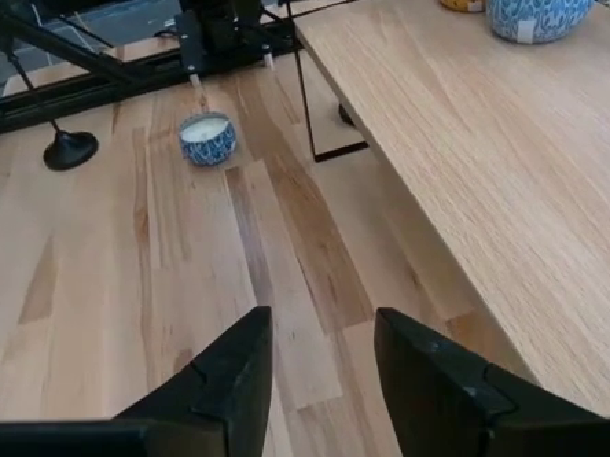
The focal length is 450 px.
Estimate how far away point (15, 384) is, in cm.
35.6
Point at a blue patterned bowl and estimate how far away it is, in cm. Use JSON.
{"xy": [529, 21], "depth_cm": 27.3}
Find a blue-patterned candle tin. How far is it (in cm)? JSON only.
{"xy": [208, 139], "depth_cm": 47.4}
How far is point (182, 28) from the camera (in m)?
0.689
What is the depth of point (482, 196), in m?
0.211
